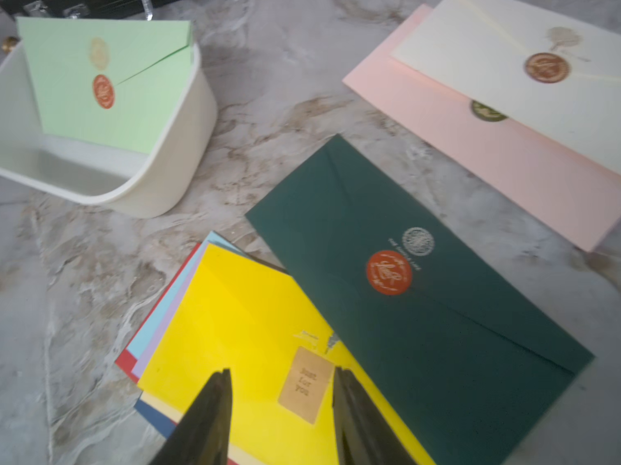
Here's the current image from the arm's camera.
please estimate depth for the point at (x=2, y=257)
[1] 21.7 inches
[2] 10.3 inches
[2] 10.3 inches
Depth to the point at (x=211, y=352), please.
[1] 7.7 inches
[2] 15.1 inches
[1] 7.7 inches
Which sits in front relative to the camera, the point at (x=472, y=51) or the point at (x=239, y=347)?
[1] the point at (x=239, y=347)
[2] the point at (x=472, y=51)
[1] the point at (x=239, y=347)
Tell me whether the point at (x=301, y=64) is closer to the camera than the point at (x=296, y=338).
[1] Yes
[2] No
[2] No
Looking at this photo, what's the depth of the point at (x=143, y=408)?
[1] 15.7 inches
[2] 31.3 inches
[3] 7.9 inches
[4] 62.1 inches
[3] 7.9 inches
How much is the distance from the point at (x=239, y=347) to the point at (x=2, y=257)?
[1] 11.4 inches
[2] 23.1 inches
[1] 11.4 inches
